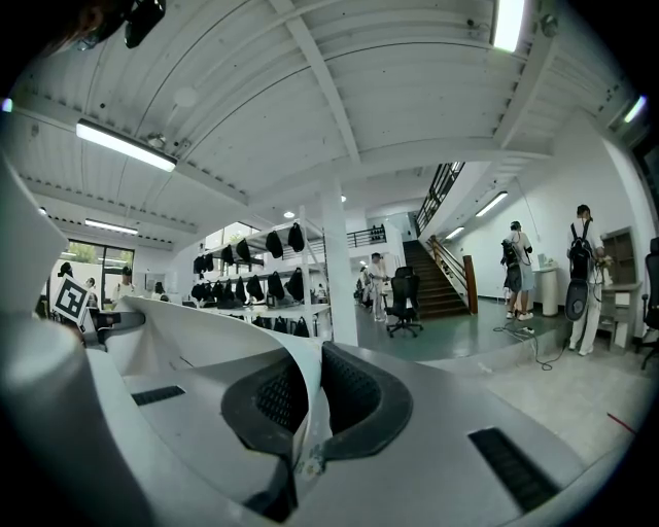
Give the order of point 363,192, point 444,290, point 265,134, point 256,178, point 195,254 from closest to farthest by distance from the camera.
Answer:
point 265,134, point 256,178, point 444,290, point 195,254, point 363,192

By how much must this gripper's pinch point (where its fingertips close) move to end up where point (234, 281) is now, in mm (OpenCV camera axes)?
(-1071, 133, 1544)

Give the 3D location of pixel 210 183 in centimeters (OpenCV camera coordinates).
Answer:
(-158.2, -111.2, 168.2)

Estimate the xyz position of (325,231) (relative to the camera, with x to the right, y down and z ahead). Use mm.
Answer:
(-15, -401, 1789)

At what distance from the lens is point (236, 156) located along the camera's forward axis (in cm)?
152.9

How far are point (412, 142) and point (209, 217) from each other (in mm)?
3719

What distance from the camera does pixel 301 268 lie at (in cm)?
131.6

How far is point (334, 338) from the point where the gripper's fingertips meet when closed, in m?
1.670

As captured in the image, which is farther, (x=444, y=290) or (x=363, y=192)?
(x=363, y=192)

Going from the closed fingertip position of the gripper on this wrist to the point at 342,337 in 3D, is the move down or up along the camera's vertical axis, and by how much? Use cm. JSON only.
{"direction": "down", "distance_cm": 71.7}

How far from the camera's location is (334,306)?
164.6cm

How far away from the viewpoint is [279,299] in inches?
53.58

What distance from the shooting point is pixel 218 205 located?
2.391 metres

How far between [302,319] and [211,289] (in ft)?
4.561

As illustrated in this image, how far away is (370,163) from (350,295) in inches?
62.93

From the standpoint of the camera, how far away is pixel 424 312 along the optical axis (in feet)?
9.940

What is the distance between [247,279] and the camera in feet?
5.144

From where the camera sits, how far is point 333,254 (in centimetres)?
172.5

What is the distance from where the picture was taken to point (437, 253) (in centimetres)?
417.6

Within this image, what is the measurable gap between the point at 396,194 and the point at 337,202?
5.177 m

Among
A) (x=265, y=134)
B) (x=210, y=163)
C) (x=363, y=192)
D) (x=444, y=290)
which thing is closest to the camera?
(x=265, y=134)

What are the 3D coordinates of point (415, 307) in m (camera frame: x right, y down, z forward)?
(1.403, 0.665, 2.243)

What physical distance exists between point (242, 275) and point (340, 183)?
164.4 cm

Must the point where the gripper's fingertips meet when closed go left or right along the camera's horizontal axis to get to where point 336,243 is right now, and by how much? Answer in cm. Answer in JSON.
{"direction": "right", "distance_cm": 10.8}

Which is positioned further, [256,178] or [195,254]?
[195,254]

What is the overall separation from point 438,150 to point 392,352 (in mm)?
2579

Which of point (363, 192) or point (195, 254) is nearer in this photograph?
point (195, 254)
